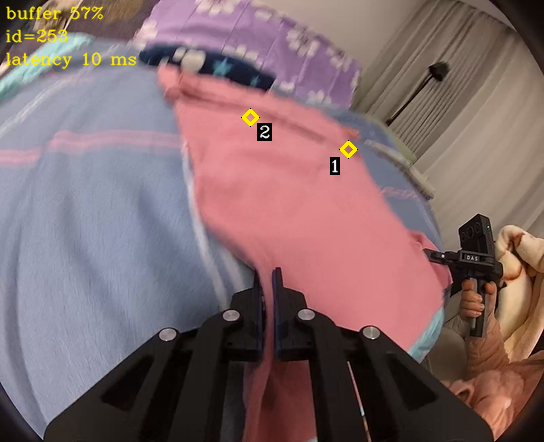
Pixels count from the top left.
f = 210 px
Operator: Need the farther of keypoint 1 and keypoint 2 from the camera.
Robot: Keypoint 1
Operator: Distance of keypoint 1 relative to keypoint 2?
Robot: 25.3 centimetres
